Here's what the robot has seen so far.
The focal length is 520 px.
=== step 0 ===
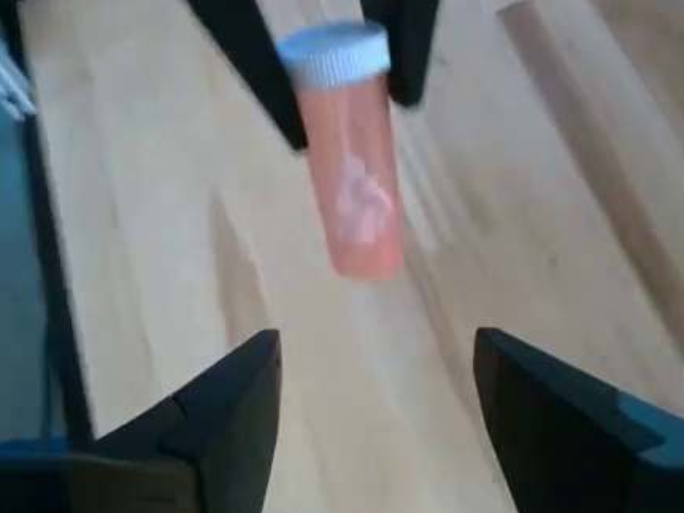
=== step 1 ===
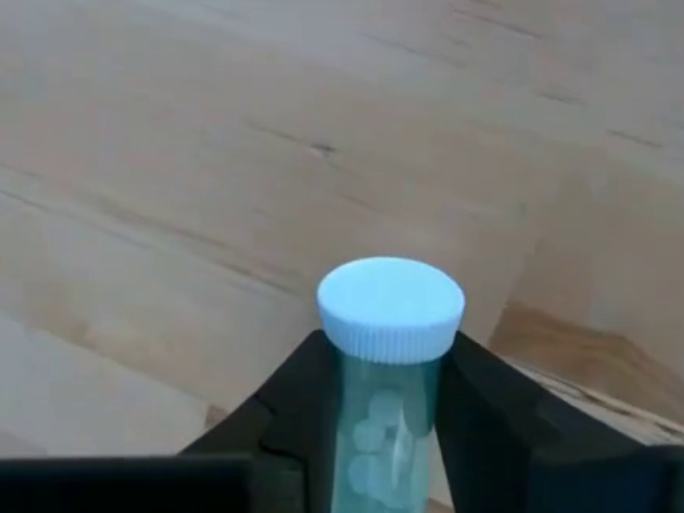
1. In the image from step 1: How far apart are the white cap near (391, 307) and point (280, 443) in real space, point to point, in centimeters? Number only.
3.6
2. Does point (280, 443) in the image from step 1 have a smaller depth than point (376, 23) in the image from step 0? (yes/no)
yes
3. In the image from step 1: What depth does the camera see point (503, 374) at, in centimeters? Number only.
8.2
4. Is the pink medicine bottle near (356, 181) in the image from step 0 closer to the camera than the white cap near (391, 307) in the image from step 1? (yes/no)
no
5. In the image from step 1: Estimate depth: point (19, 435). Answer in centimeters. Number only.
15.5
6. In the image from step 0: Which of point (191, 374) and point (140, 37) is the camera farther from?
point (140, 37)
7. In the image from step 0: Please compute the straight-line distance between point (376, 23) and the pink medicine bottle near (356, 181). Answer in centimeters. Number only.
3.5
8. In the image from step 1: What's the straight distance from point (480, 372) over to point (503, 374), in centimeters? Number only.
0.4
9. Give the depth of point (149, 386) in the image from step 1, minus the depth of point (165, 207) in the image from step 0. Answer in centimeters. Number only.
-19.5
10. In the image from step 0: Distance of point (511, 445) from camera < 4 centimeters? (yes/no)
no
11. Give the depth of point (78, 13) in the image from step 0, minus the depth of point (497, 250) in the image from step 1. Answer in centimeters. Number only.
29.2
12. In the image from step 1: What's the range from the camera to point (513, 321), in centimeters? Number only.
10.6
